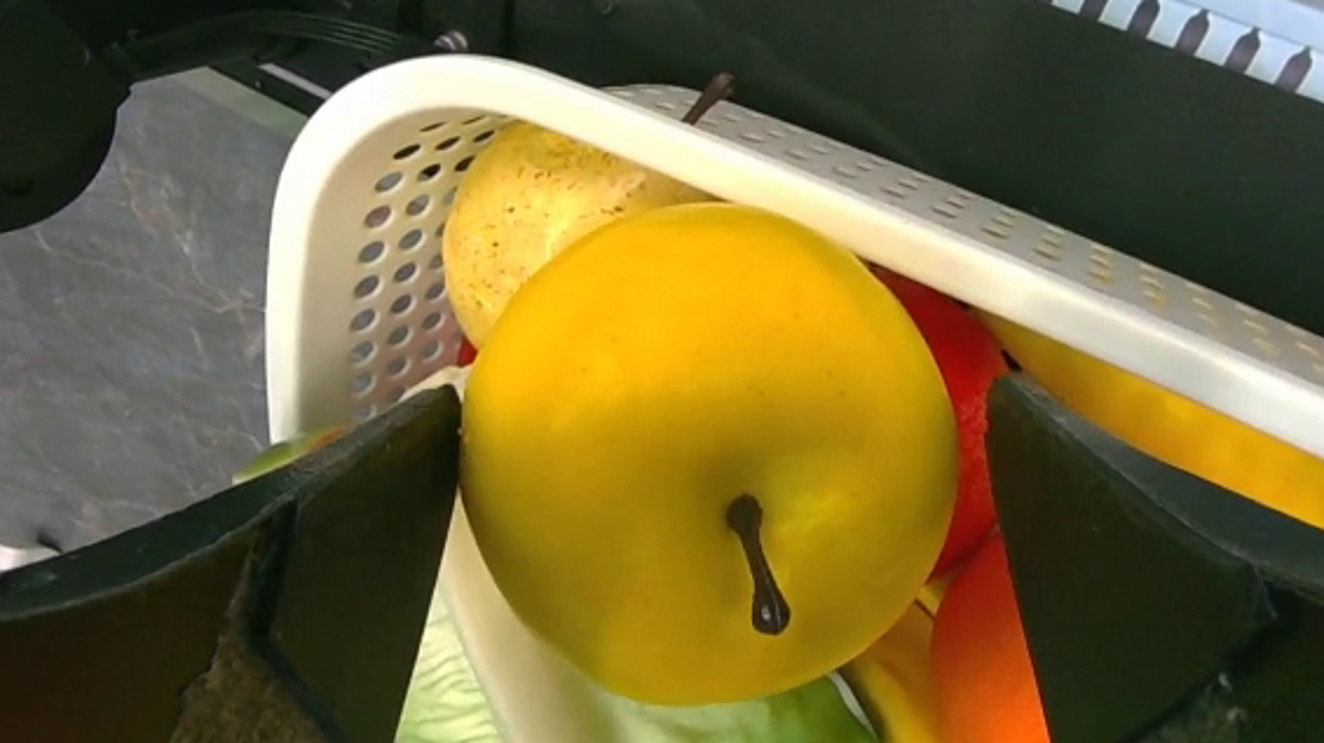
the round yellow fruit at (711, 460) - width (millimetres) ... 70
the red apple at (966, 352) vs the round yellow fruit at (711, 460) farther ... red apple
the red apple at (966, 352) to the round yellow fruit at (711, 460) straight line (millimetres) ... 97
